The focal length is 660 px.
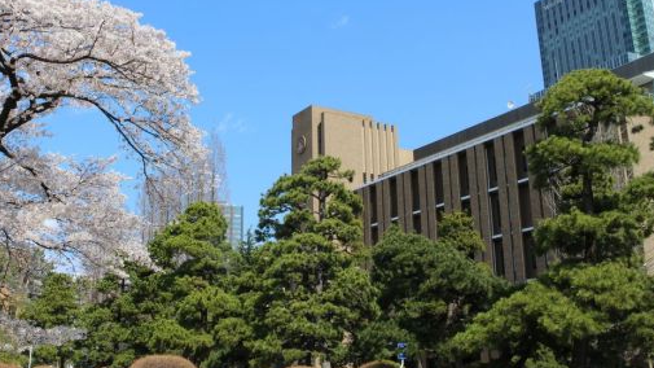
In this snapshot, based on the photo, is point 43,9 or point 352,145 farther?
point 352,145

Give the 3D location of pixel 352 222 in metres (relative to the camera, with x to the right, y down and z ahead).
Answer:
(1.09, 1.63, 28.30)

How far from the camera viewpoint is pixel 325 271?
90.6 feet

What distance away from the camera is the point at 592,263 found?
19056mm

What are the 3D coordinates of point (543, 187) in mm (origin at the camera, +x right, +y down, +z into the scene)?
(6499, 96, 20414)

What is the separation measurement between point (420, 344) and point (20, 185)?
16233 millimetres

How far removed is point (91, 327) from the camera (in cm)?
3301

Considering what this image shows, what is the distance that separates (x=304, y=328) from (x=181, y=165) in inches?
531

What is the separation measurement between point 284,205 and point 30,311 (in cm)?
1762

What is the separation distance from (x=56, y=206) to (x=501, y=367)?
53.2 ft

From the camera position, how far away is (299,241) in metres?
27.2

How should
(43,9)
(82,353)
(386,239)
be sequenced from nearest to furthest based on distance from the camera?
(43,9), (386,239), (82,353)

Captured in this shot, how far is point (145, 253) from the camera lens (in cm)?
1353

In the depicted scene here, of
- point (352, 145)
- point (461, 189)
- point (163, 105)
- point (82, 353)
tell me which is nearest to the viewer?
point (163, 105)

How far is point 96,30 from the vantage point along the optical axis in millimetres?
11558

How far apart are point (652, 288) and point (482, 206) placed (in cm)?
2591

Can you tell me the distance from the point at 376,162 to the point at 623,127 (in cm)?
4469

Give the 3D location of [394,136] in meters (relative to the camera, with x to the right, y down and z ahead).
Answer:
(7.00, -4.95, 69.64)

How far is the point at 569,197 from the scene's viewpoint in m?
20.3

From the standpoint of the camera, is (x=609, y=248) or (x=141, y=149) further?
(x=609, y=248)

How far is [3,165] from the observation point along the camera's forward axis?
41.5 ft

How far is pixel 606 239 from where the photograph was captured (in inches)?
739

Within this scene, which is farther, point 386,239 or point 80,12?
point 386,239
